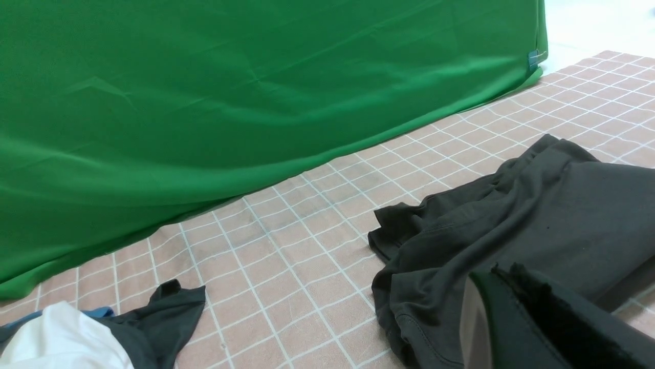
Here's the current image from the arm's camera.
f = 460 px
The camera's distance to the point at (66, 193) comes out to 58 cm.
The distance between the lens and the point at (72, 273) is 61 cm.
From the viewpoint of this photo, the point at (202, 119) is 63 cm away.
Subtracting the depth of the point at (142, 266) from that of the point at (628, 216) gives -13 cm.
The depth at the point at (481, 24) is 75 cm.
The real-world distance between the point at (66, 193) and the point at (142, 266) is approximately 13 cm.
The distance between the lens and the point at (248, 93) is 64 cm.
